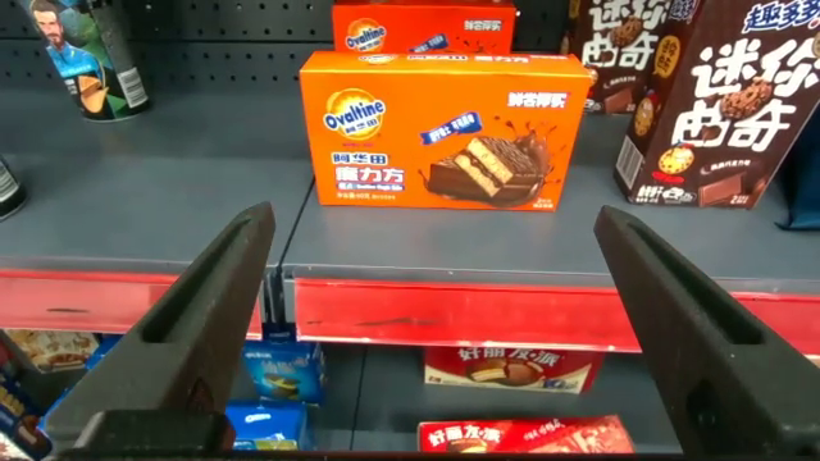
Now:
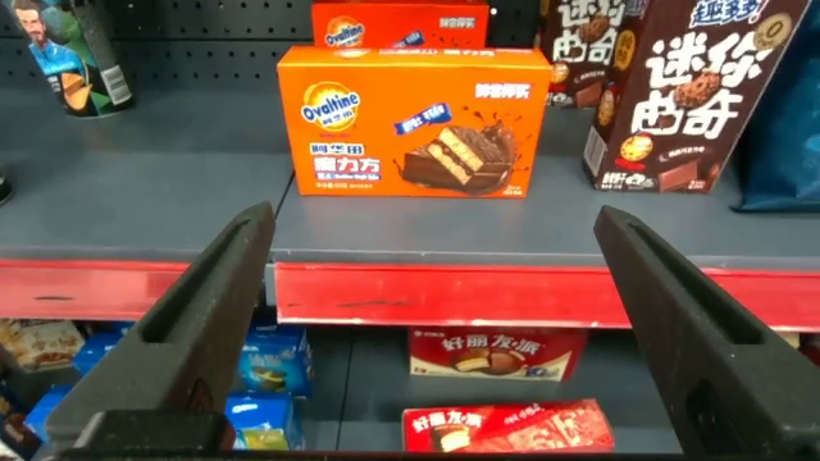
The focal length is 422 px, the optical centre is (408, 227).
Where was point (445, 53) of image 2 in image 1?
[476, 59]
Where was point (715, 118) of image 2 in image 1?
[764, 130]
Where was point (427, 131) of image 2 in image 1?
[455, 141]
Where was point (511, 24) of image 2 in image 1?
[538, 27]
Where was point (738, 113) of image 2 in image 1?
[790, 124]
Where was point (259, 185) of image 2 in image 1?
[277, 193]
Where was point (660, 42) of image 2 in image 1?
[708, 49]
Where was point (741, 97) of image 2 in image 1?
[794, 108]
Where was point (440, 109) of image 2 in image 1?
[469, 118]
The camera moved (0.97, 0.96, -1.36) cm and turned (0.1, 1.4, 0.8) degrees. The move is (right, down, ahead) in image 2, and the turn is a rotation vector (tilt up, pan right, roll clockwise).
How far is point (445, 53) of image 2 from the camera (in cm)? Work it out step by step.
In image 1: (476, 59)
Lens distortion: small
Corrected for the turn = (476, 59) rotated by (-0.1, -1.4, -0.8) degrees = (463, 60)
Disparity in x = 463 - 445 = 18 px
Pixels from centre = 463 - 408 = 55 px
Depth = (focal length * move right - pixels from centre * move ahead) / disparity = (422 * 0.97 - 55 * (-1.36)) / 18 = (409.34 - (-74.8)) / 18 = 484.14 / 18 = 26.9 cm
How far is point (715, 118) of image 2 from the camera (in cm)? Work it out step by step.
In image 1: (764, 130)
Lens distortion: small
Corrected for the turn = (764, 130) rotated by (-0.1, -1.4, -0.8) degrees = (745, 128)
Disparity in x = 745 - 715 = 30 px
Pixels from centre = 745 - 408 = 337 px
Depth = (focal length * move right - pixels from centre * move ahead) / disparity = (422 * 0.97 - 337 * (-1.36)) / 30 = (409.34 - (-458.32)) / 30 = 867.66 / 30 = 28.9 cm
